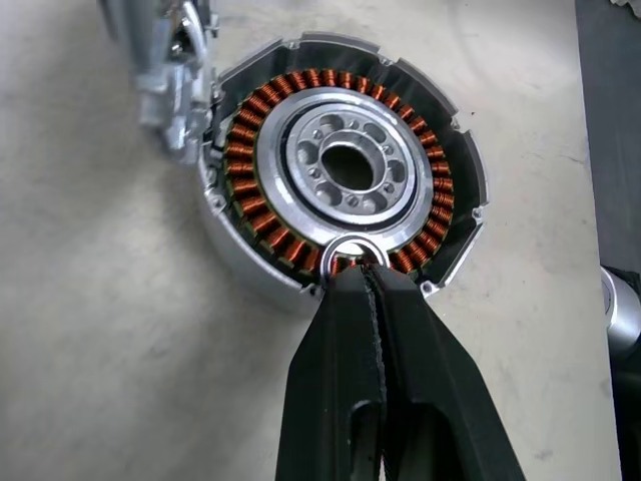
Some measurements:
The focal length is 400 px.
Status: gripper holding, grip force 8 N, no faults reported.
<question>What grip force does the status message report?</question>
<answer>The reported grip force is 8 N.</answer>
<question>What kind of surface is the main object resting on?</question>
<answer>It is resting on a plain, light grey surface with some scuffs and marks.</answer>
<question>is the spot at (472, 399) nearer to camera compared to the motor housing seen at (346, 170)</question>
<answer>yes</answer>
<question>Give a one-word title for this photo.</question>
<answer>Assembly</answer>
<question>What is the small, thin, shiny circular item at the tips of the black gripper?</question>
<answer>A metal ring</answer>
